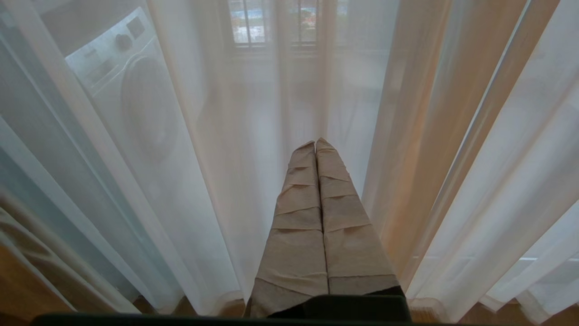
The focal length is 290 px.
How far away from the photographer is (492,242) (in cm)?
71.0

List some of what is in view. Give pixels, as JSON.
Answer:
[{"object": "sheers", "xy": [190, 149]}]
